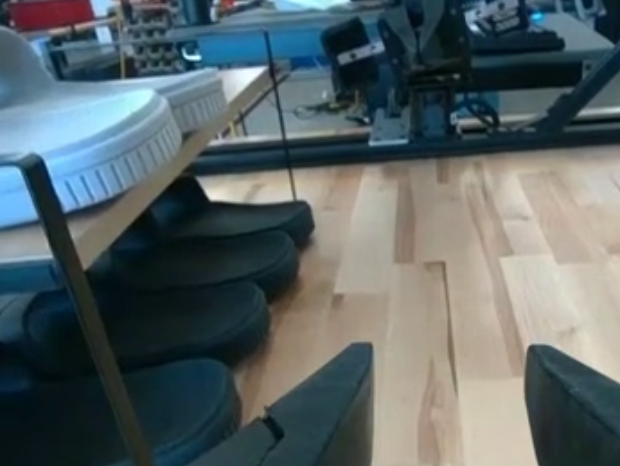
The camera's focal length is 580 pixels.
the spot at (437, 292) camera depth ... 42 cm
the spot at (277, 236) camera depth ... 47 cm
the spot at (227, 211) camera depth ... 52 cm
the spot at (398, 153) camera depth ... 69 cm
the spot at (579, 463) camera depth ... 8 cm
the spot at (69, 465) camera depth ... 27 cm
